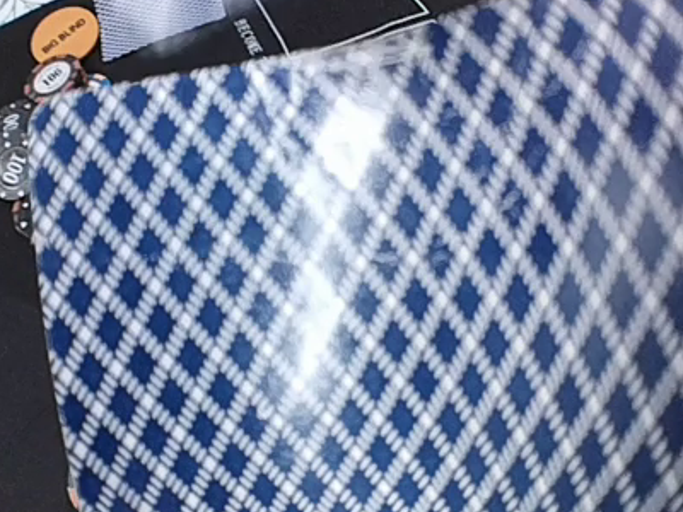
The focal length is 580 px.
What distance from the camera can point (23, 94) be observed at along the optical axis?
0.325 meters

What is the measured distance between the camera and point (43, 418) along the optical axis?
0.248 meters

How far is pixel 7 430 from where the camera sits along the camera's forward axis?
0.246 meters

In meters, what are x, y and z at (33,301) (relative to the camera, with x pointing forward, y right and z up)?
(0.273, -0.160, -0.022)

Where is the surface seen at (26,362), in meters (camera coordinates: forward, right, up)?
(0.260, -0.159, -0.052)

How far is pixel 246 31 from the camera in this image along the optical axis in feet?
1.124

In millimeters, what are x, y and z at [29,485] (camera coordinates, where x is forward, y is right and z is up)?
(235, -149, -108)

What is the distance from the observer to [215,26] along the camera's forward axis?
13.63 inches

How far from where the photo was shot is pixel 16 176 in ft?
0.967

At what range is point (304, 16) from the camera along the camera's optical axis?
347 mm

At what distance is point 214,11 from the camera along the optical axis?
0.350m

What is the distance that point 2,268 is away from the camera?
0.281m
